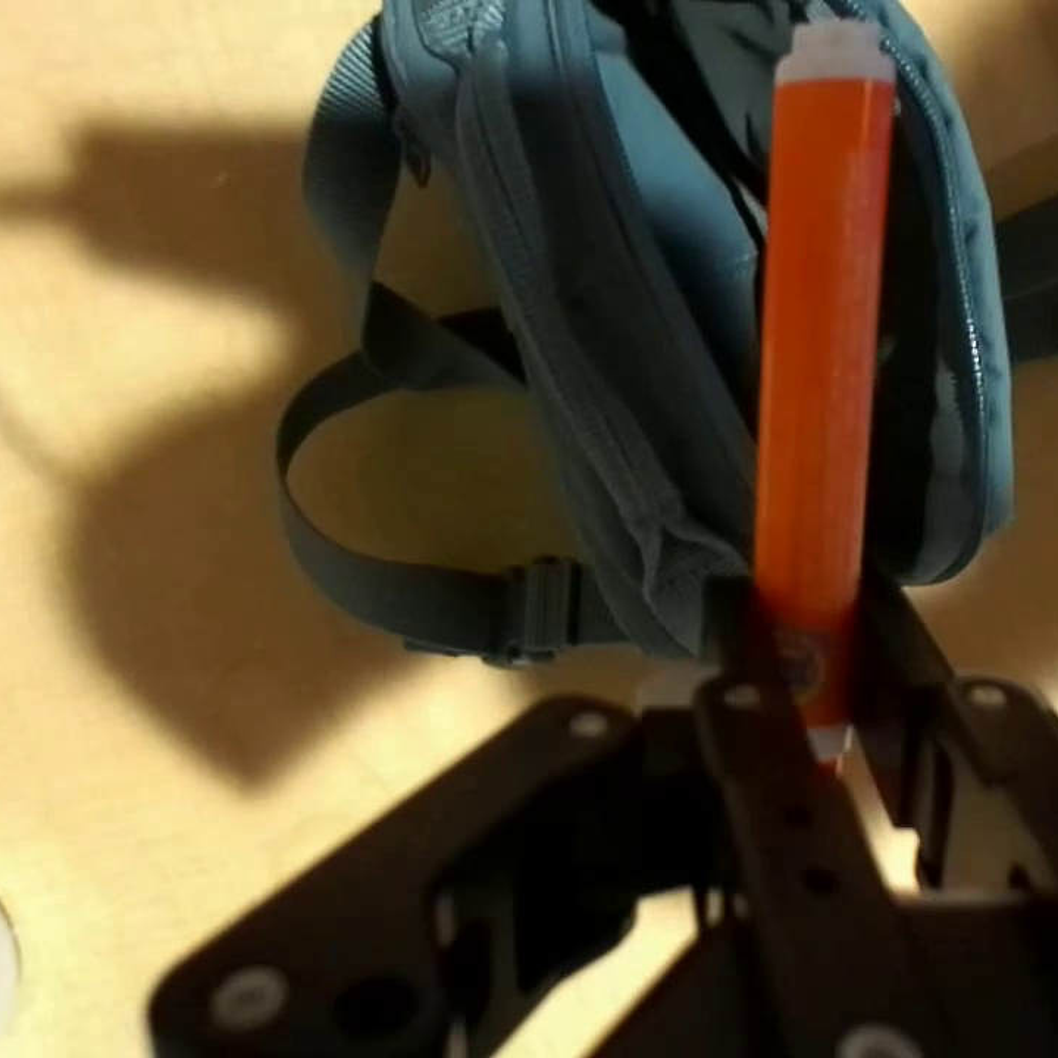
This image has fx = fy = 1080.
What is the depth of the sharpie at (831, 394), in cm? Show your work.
Actual size ≈ 1.6 cm
Edges: (761, 390), (874, 397)
Size in the image = √((874 - 761)² + (397 - 390)²) = 113 px
Depth = focal length × actual size / size in the image = 1080 × 1.6 / 113 = 15.3 cm
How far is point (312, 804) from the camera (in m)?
0.392
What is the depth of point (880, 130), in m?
0.140
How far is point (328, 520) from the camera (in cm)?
37.9
